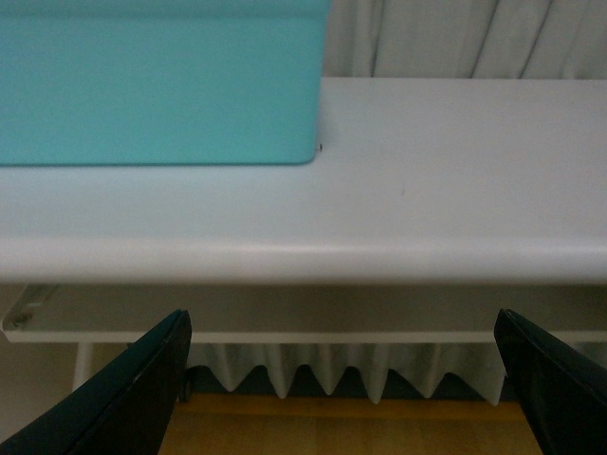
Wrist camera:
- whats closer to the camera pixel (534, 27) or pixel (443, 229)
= pixel (443, 229)
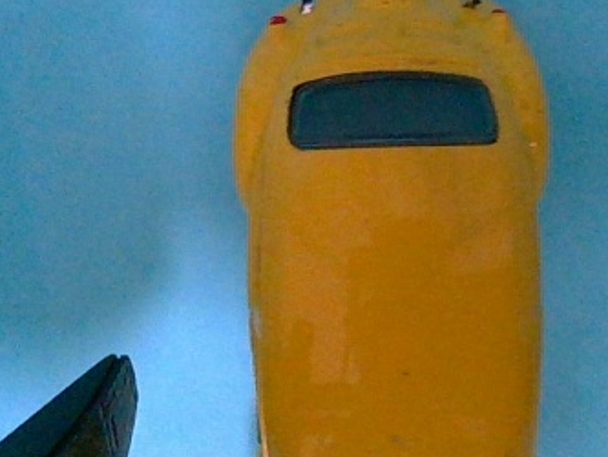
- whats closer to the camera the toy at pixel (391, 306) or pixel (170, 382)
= toy at pixel (391, 306)
